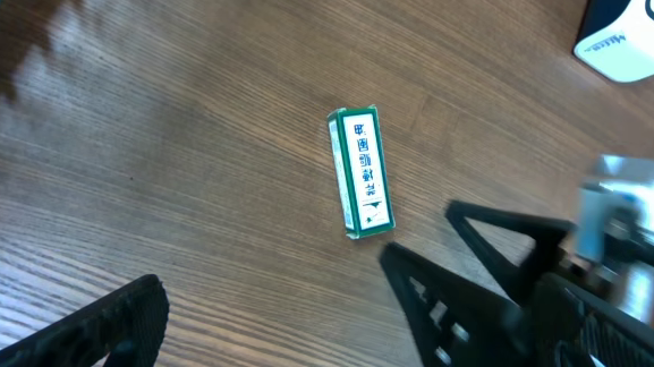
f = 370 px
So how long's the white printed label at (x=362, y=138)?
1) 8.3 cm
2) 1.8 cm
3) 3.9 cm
1
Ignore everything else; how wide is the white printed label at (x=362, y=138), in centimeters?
2.3 cm.
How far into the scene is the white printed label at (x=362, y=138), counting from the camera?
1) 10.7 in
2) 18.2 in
1
